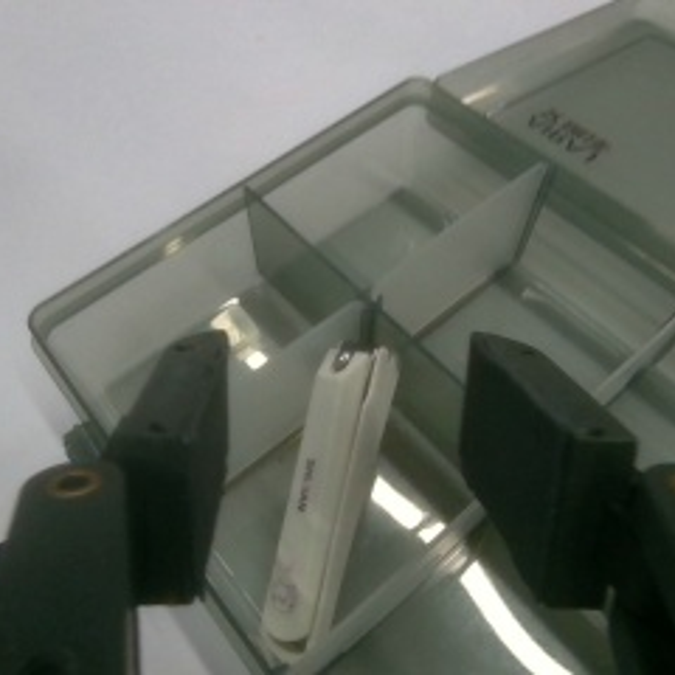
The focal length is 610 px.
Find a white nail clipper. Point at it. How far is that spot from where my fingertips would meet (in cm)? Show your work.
Where the fingertips would meet: at (339, 373), depth ≈ 11.2 cm
White nail clipper: at (355, 372), depth ≈ 13.3 cm
Forward = object depth − fingertip depth = 13.3 − 11.2 = 2.1 cm
Right of the fingertips ≈ 0.5 cm
Down from the fingertips ≈ 0.1 cm
Straight-line distance = √(forward² + right² + down²) = √(2.1² + 0.5² + 0.1²) = 2.2 cm
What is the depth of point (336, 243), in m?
0.196
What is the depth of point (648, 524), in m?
0.063
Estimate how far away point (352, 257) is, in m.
0.194
